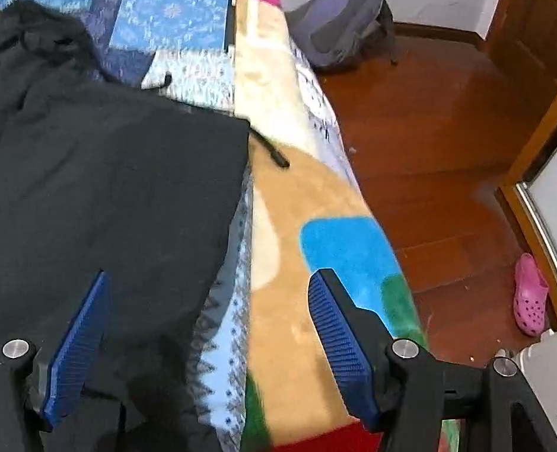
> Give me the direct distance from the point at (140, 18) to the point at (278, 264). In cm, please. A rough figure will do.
Roughly 51 cm
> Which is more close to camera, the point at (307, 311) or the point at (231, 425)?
The point at (231, 425)
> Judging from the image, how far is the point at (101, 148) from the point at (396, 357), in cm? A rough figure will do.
Roughly 25 cm
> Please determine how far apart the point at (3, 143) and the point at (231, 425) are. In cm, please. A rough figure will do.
Roughly 30 cm
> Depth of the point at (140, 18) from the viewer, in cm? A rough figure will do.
Roughly 51 cm
